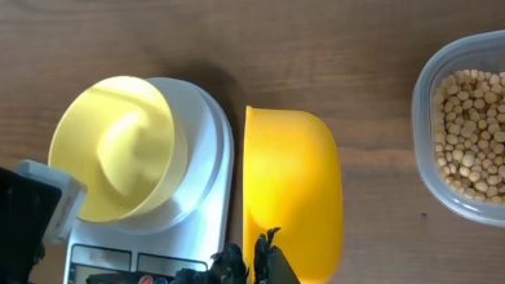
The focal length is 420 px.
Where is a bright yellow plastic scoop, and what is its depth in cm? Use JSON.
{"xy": [291, 176], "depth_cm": 11.5}
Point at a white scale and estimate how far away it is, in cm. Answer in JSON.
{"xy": [159, 242], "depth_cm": 35.6}
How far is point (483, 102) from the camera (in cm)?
27.0
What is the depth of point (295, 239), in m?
0.110
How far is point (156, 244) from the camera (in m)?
0.356
